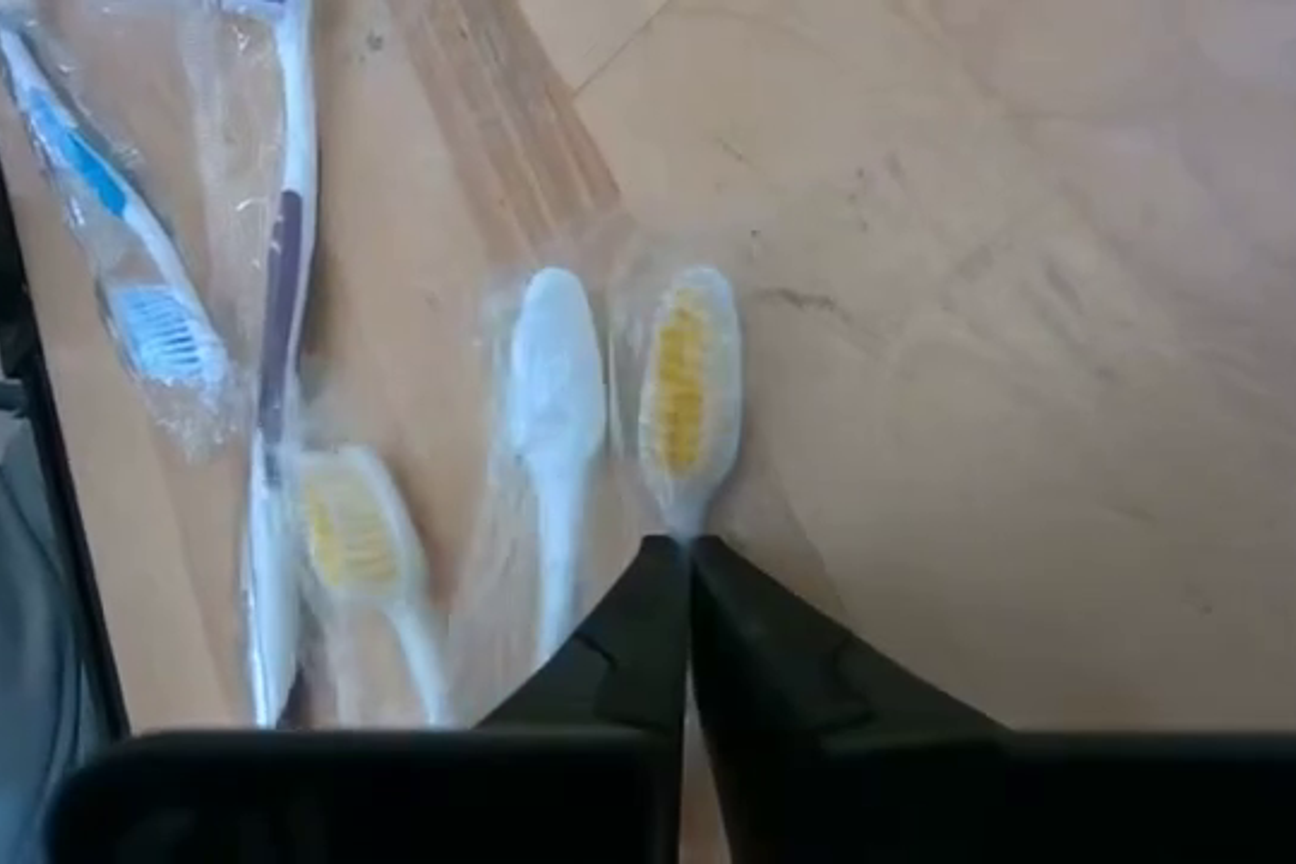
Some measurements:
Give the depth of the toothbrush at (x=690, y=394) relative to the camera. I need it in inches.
About 3.9 in from the camera.
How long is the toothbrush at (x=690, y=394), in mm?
Best guess, 35 mm.
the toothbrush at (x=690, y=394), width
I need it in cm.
Around 1.3 cm, I'd say.
